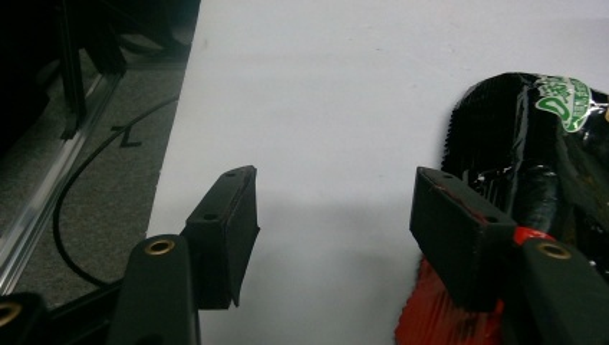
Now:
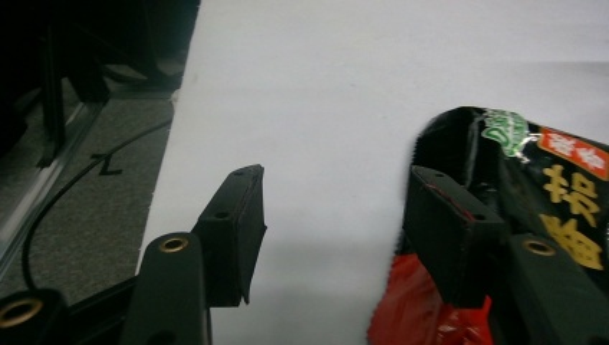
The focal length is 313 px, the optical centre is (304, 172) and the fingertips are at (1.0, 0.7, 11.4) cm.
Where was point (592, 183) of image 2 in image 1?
out of view
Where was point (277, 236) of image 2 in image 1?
[294, 220]
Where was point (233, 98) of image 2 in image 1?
[246, 66]
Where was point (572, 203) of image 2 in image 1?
out of view
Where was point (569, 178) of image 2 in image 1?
out of view
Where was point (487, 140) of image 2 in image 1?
[542, 112]
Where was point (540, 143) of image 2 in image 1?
[607, 115]
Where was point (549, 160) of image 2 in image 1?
out of view
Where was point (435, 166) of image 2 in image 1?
[474, 144]
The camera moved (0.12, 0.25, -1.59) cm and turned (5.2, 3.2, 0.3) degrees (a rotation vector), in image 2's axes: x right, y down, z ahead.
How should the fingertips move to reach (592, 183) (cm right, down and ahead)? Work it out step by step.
Match in image 1: out of view, so can't triangulate
Estimated depth ≈ 13.6 cm
Right of the camera = (x − centre x) × depth ÷ focal length = (592 − 304) × 13.6 ÷ 313 = 12.5 cm
Down from the camera = (y − centre y) × depth ÷ focal length = (183 − 172) × 13.6 ÷ 313 = 0.5 cm
Offset = (right, down, depth) − fingertips = (12.5, 0.5, 13.6) − (1.0, 0.7, 11.4) = (11.5, -0.2, 2.2) cm
If I closed now, would that point be between the fingertips? no
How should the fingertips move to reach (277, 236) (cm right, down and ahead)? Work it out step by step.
Match in image 1: (294, 220)
Lens distortion: small
With the camera's turn undone = (294, 220) rotated by (-5.2, -3.2, -0.3) degrees = (276, 250)
Parallax in y = 250 − 236 = 14 px
Pixels from centre = 250 − 172 = 78 px
Depth = (focal length × move down − pixels from centre × move ahead) ÷ parallax = (313 × 0.25 − 78 × (-1.59)) ÷ 14 = (78.25 − (-124.02)) ÷ 14 = 202.27 ÷ 14 = 14.4 cm
Right of the camera = (x − centre x) × depth ÷ focal length = (277 − 304) × 14.4 ÷ 313 = -1.2 cm
Down from the camera = (y − centre y) × depth ÷ focal length = (236 − 172) × 14.4 ÷ 313 = 2.9 cm
Offset = (right, down, depth) − fingertips = (-1.2, 2.9, 14.4) − (1.0, 0.7, 11.4) = (-2.2, 2.2, 3.0) cm
If I closed now, would that point be between the fingertips? no
